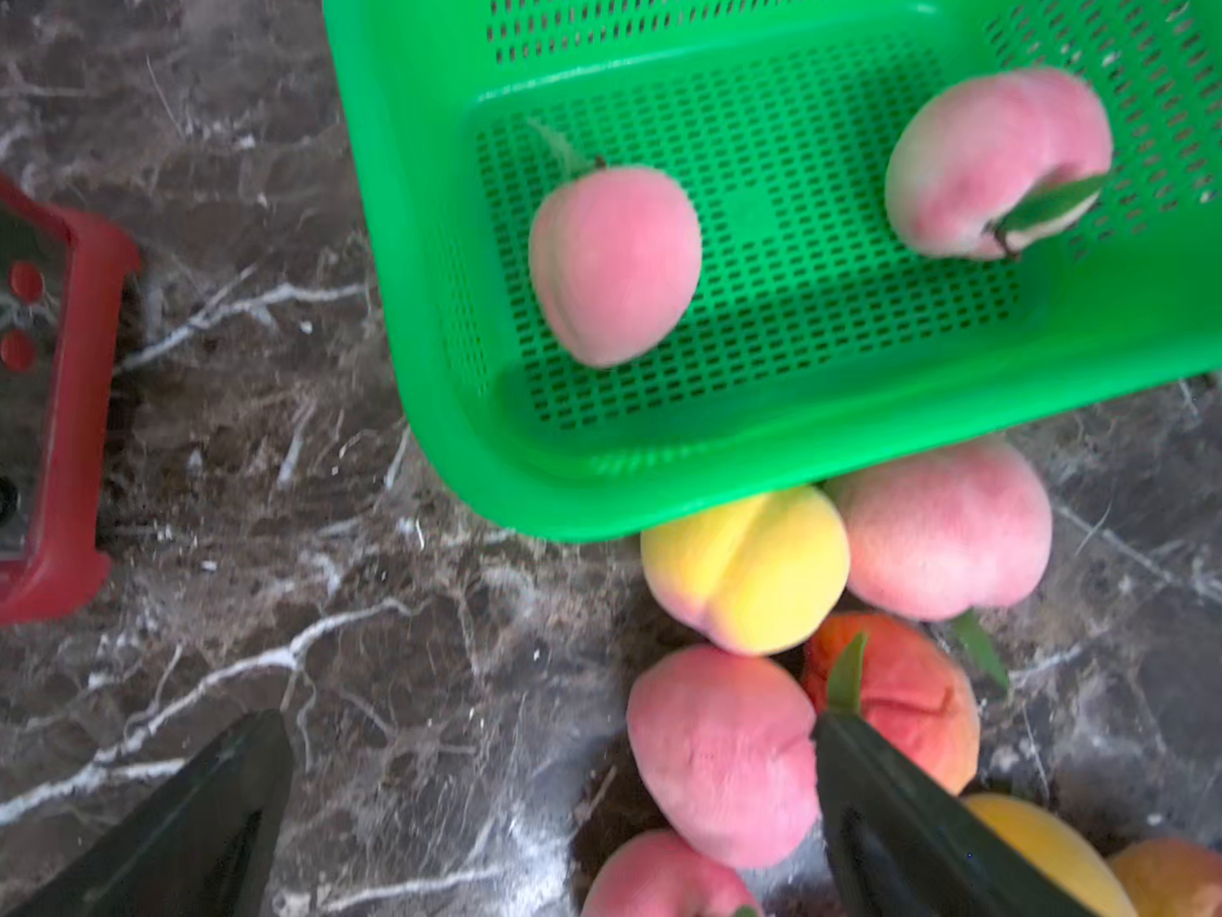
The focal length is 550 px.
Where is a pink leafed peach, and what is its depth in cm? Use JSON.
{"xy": [1011, 135], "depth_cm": 23.2}
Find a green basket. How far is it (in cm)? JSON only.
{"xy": [745, 67], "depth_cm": 31.4}
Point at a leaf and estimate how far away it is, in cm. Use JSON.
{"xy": [973, 637], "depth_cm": 22.8}
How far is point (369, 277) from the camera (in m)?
0.294
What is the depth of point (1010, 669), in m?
0.278
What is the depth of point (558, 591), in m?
0.275
